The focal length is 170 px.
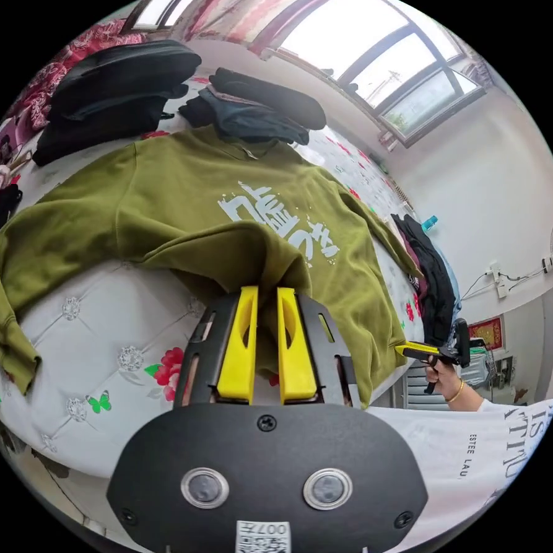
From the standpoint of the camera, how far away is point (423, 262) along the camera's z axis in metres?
0.745

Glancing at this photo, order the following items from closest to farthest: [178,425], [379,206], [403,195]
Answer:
[178,425] → [379,206] → [403,195]

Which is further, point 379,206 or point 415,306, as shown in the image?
point 379,206

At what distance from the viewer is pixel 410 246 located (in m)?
0.861

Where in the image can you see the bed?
(95, 332)

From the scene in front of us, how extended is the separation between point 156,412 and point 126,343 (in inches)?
4.04

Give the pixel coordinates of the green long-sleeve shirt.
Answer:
(176, 196)

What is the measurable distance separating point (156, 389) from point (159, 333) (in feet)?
0.260

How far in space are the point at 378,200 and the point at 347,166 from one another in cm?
27.7

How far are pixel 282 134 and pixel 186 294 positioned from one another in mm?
529

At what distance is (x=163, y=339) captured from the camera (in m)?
0.199

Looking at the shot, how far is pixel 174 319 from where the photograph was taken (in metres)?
0.213

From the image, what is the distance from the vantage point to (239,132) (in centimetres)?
36.8

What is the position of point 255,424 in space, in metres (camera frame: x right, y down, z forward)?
(-0.007, 0.048, 0.043)

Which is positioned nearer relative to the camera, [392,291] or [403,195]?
[392,291]

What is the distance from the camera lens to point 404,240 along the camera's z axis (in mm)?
853

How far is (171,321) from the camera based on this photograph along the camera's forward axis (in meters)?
0.211

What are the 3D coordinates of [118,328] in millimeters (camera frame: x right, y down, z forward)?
(-219, 68, 172)

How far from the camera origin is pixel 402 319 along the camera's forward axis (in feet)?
1.763
